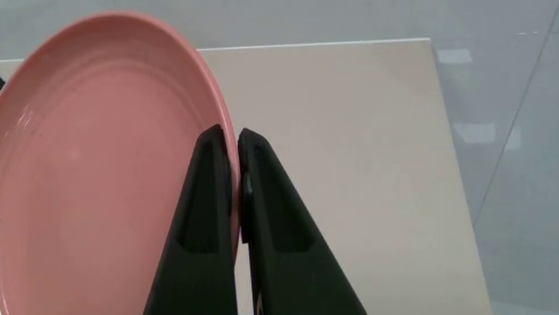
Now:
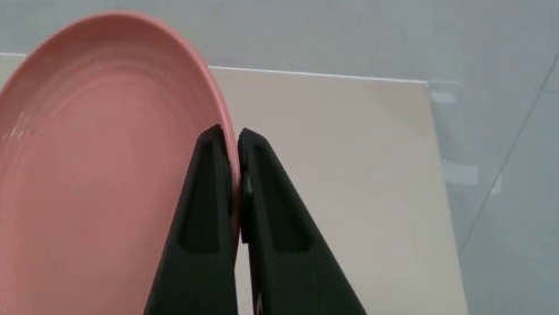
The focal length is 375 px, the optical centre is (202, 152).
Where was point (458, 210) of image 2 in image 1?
[475, 167]
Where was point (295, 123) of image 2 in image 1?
[298, 95]
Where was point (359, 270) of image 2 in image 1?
[369, 229]
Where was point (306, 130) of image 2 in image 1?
[310, 100]
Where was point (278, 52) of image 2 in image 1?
[276, 27]
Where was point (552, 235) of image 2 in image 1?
out of view
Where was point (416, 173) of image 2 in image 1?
[422, 131]
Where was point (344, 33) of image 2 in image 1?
[340, 1]
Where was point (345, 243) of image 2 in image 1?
[354, 204]
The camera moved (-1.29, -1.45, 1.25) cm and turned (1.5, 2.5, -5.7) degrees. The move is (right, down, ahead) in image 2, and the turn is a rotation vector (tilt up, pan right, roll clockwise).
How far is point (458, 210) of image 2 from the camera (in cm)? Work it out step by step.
Same point in image 1: (475, 167)
Lens distortion: small
Corrected for the turn = (475, 167) rotated by (-1.5, -2.5, 5.7) degrees = (448, 202)
Parallax in x = 448 − 458 = -10 px
Pixels from centre = 448 − 202 = 246 px
Depth = (focal length × move right − pixels from centre × move ahead) / parallax = (375 × (-1.29) − 246 × 1.25) / (-10) = (-483.75 − 307.5) / (-10) = -791.25 / (-10) = 79.1 cm
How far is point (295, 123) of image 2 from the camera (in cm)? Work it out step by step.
Same point in image 1: (298, 95)
Lens distortion: small
Corrected for the turn = (298, 95) rotated by (-1.5, -2.5, 5.7) degrees = (285, 114)
Parallax in x = 285 − 295 = -10 px
Pixels from centre = 285 − 202 = 83 px
Depth = (focal length × move right − pixels from centre × move ahead) / parallax = (375 × (-1.29) − 83 × 1.25) / (-10) = (-483.75 − 103.75) / (-10) = -587.5 / (-10) = 58.8 cm
